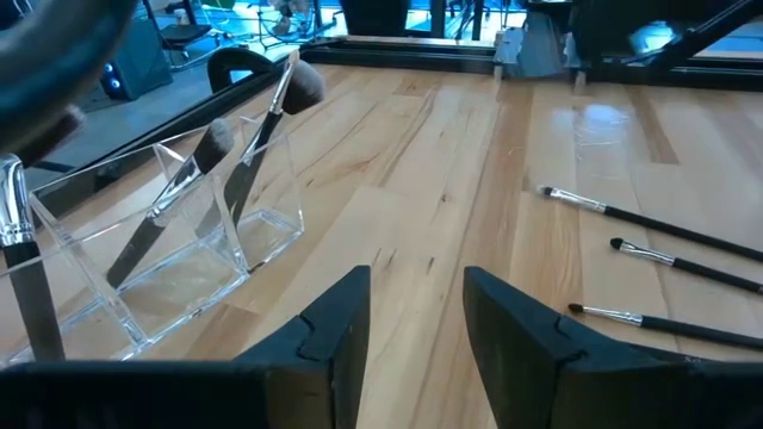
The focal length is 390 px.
What's the approach-axis offset to the slim makeup brush at (x=621, y=244) from the fingertips?
=> roughly 143 millimetres
Up or down from the gripper's aim in the wrist cam: how far to the handle at (x=656, y=323)?
=> down: 69 millimetres
how far ahead of the gripper tips is the handle at (x=656, y=323) along its axis
=> roughly 80 millimetres
The handle at (x=656, y=323) sideways from the fingers: how far?
=> right: 138 millimetres
Q: lateral offset of the slim makeup brush at (x=621, y=244) from the end effector's fingertips.
=> right: 151 millimetres
